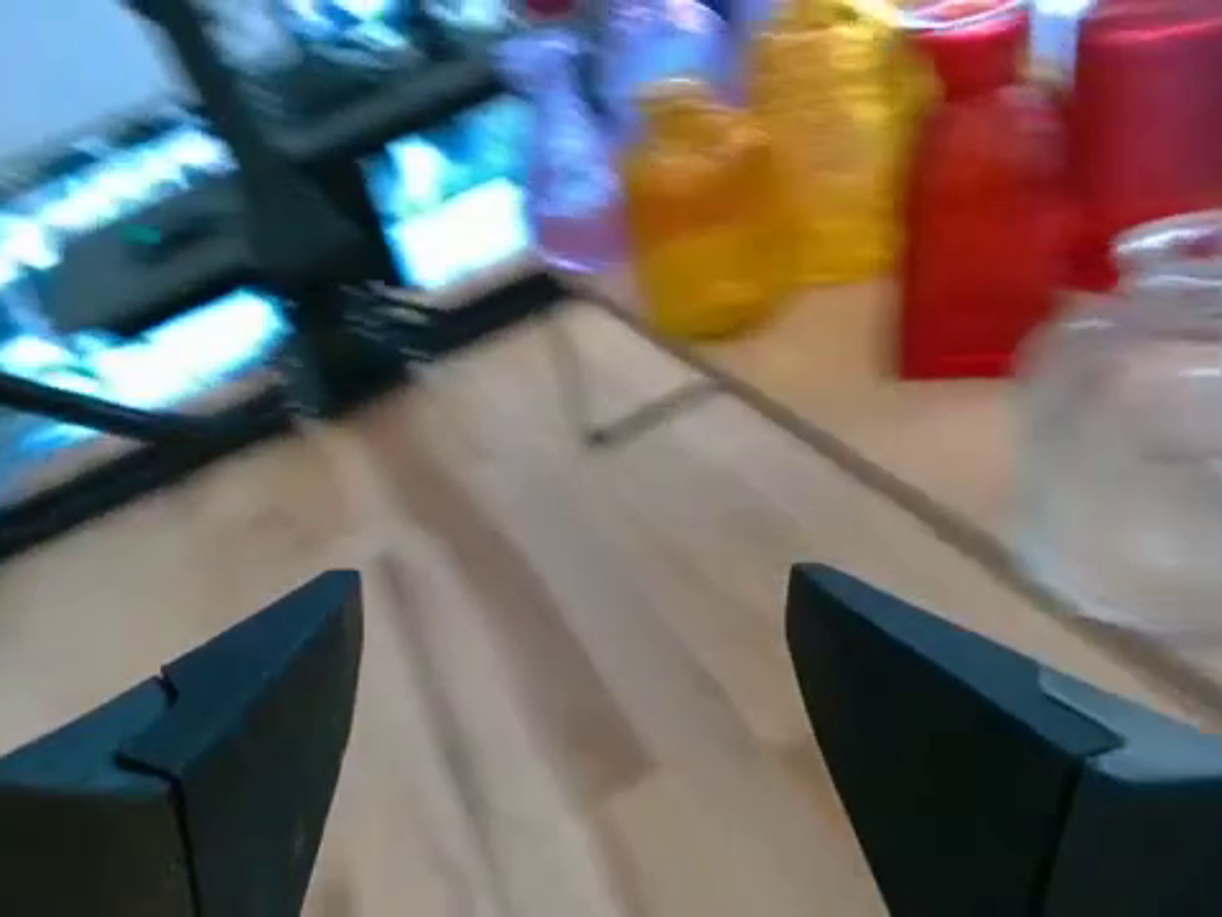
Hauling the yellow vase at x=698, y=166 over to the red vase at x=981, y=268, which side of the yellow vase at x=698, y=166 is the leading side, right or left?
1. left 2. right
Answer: 2
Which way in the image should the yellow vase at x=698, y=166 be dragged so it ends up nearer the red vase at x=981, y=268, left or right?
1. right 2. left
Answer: 1
